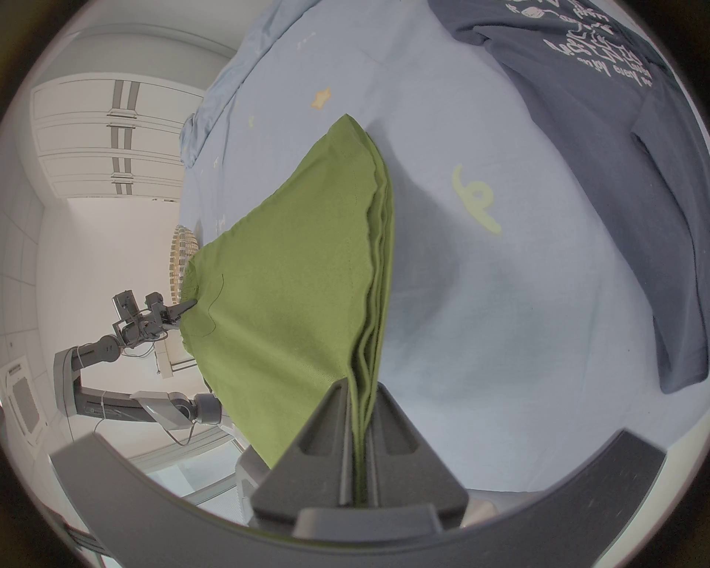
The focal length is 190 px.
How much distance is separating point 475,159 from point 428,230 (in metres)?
0.06

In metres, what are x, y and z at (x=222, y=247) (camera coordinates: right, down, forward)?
(-0.217, -0.061, 0.274)

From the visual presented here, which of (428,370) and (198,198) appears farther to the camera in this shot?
(198,198)

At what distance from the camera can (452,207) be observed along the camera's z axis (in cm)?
11.7

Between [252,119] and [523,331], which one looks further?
[252,119]

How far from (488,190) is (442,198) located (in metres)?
0.03

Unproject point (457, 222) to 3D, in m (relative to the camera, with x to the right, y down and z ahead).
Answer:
(0.070, -0.042, 0.116)

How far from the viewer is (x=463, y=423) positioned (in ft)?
0.38

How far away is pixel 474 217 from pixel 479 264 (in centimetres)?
3.2

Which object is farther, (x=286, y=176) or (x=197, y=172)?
(x=197, y=172)

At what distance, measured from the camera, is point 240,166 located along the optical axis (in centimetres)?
30.8

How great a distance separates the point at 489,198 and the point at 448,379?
130mm

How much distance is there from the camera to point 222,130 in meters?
0.42

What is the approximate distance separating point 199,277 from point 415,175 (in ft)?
1.45

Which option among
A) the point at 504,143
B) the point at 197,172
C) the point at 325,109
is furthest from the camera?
the point at 197,172

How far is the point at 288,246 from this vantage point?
17.2cm

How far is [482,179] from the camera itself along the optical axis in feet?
0.34

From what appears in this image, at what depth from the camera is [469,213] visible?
111 millimetres

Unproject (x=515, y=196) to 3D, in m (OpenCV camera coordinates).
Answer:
(0.102, -0.056, 0.092)

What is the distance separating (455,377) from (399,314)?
0.06 m

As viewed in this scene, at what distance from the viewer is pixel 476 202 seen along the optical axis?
4.23 inches

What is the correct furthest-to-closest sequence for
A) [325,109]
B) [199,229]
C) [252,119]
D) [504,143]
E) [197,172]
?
[197,172] > [199,229] > [252,119] > [325,109] > [504,143]

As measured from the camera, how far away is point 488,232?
0.346 ft
